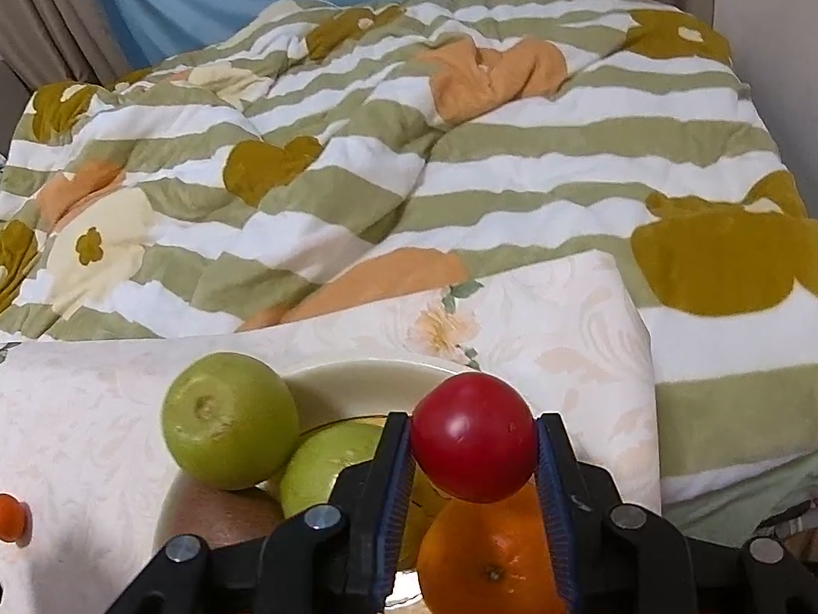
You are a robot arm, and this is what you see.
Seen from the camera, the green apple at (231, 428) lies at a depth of 13.6 cm.
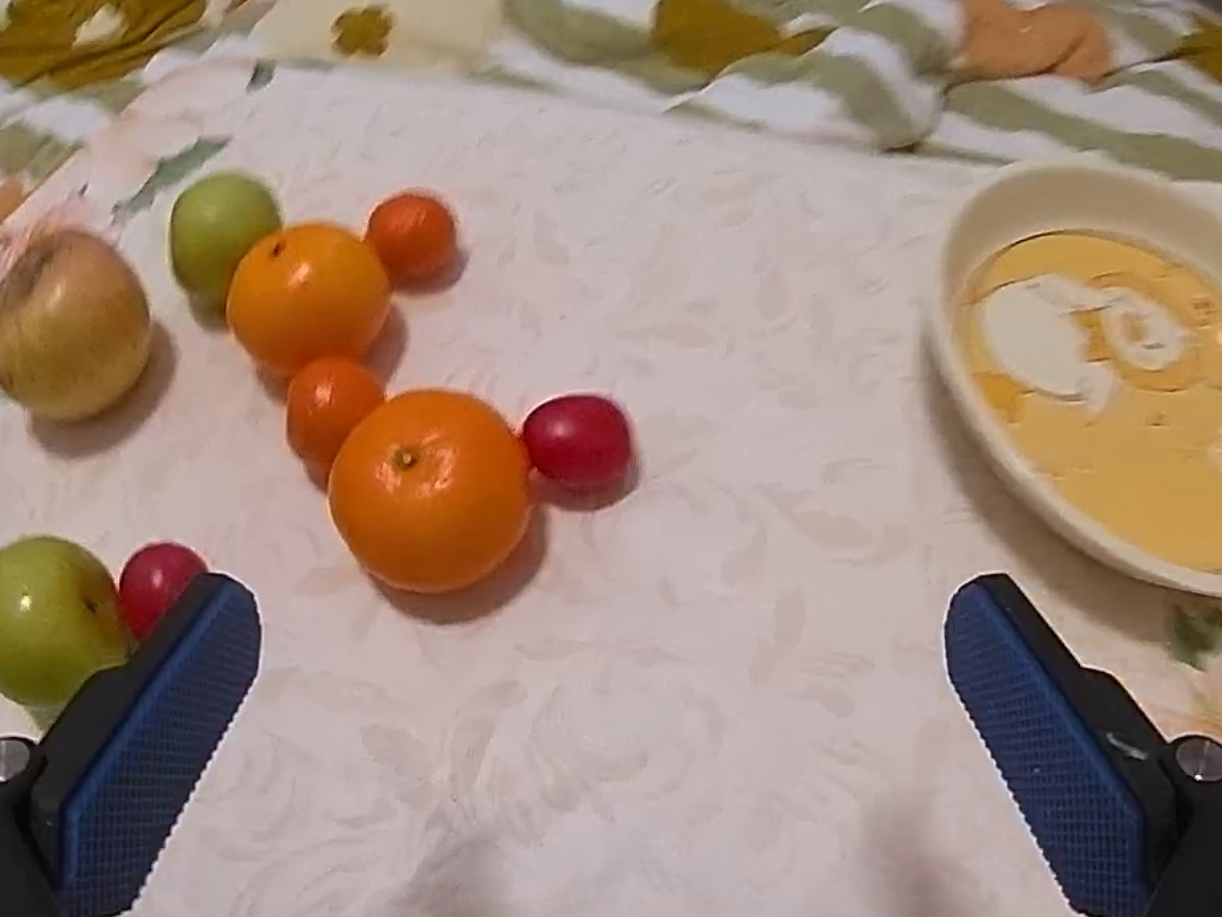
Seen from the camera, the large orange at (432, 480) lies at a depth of 21.0 cm.
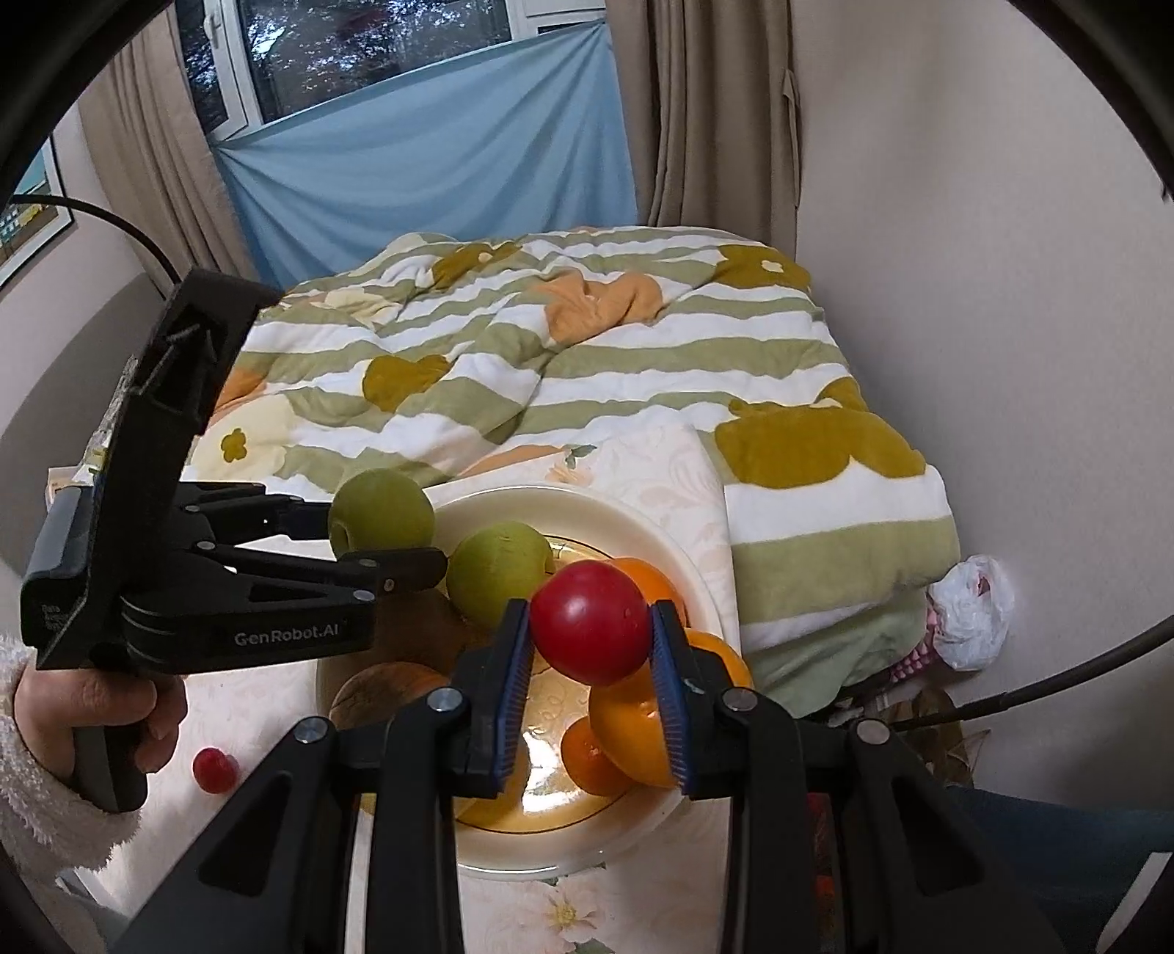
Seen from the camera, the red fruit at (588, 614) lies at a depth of 10.2 cm.
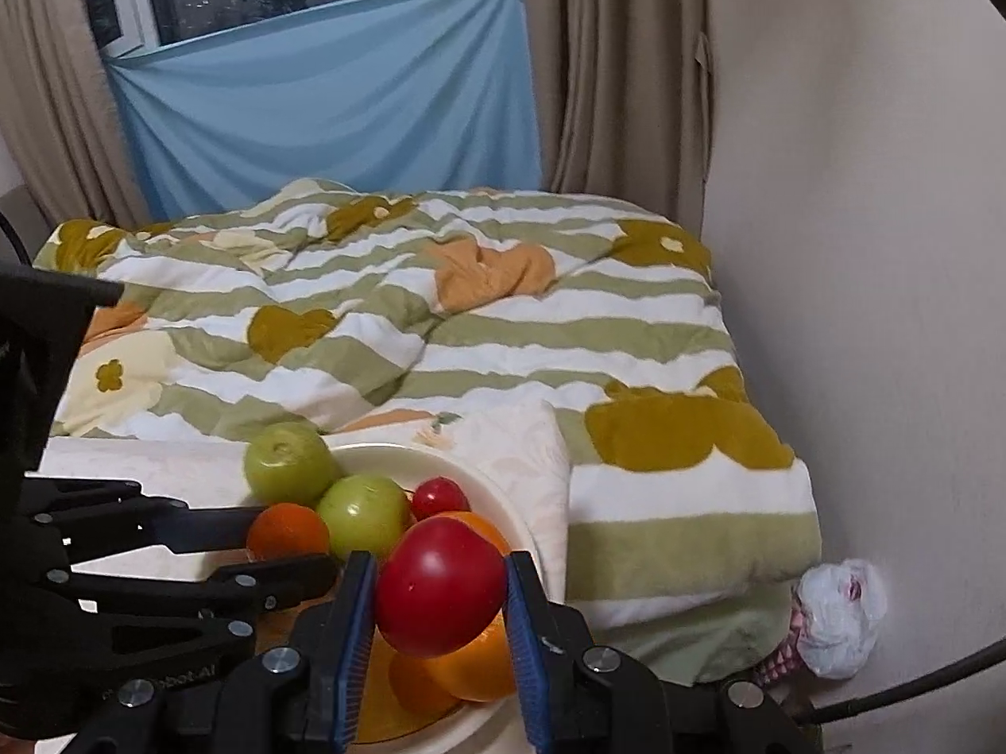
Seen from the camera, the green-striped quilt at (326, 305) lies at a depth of 82.3 cm.
